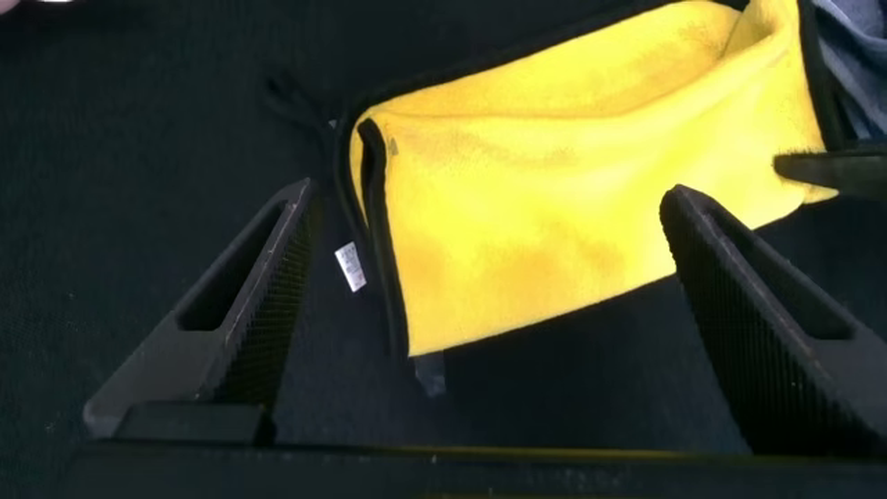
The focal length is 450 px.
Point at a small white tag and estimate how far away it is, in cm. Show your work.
Location: (351, 266)
Edge pixels: (343, 246), (362, 288)
Size in the image = √((362 − 343)² + (288 − 246)²) = 46 px
Actual size ≈ 2.5 cm
Depth = focal length × actual size ÷ size in the image = 450 × 2.5 ÷ 46 = 24.5 cm
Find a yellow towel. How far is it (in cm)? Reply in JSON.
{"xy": [556, 194], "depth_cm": 23.8}
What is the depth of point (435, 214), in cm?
23.2
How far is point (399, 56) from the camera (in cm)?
25.2
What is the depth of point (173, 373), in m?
0.076
